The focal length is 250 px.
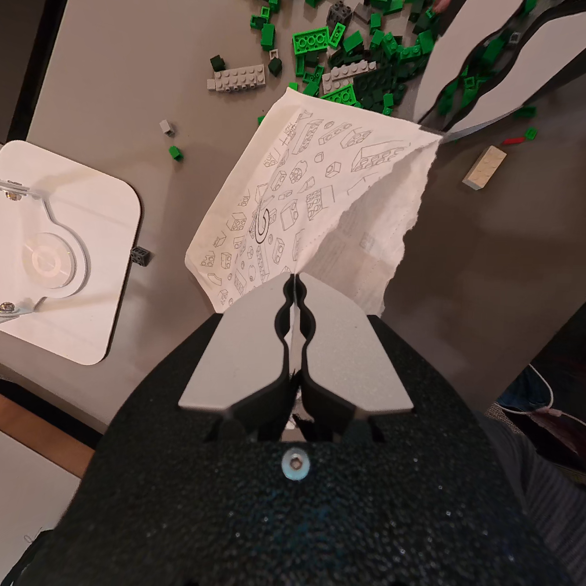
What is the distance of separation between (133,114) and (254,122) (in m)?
0.12

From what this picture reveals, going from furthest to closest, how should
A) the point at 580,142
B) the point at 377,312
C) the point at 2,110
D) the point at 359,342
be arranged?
1. the point at 2,110
2. the point at 580,142
3. the point at 377,312
4. the point at 359,342

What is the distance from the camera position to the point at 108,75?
24.5cm

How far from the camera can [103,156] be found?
0.26 metres

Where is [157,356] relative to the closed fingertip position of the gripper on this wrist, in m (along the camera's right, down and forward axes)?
(-0.164, 0.086, 0.153)

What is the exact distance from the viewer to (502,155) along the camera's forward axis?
8.45 inches

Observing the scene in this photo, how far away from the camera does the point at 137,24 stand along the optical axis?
0.769 feet

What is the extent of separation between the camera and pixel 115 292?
0.930 feet

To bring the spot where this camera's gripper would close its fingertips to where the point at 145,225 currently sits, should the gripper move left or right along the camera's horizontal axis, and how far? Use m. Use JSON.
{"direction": "left", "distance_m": 0.162}

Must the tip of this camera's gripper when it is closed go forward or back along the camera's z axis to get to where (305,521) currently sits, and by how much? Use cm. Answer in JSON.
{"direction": "back", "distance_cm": 10.2}

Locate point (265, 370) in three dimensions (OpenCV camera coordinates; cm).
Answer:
(-0.8, 2.3, 7.4)

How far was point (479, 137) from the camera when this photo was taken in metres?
0.22

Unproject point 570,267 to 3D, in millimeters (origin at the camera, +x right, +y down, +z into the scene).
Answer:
(267, -24, 236)

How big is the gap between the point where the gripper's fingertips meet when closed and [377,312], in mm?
54

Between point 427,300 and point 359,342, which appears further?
point 427,300

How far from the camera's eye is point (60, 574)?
38 mm

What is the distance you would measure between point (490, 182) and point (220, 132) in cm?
26.3

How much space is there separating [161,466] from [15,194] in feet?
1.20

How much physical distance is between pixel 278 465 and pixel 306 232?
0.11m

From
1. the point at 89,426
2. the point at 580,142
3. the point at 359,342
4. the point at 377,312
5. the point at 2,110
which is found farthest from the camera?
the point at 89,426

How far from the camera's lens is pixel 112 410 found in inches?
12.46

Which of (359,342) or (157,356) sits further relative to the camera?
(157,356)

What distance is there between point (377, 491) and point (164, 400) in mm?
54

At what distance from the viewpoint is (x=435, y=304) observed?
0.26 m

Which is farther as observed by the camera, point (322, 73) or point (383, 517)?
point (322, 73)

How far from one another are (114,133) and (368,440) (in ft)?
1.14

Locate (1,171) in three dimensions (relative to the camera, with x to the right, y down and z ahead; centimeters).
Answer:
(-31.8, -13.3, 26.9)
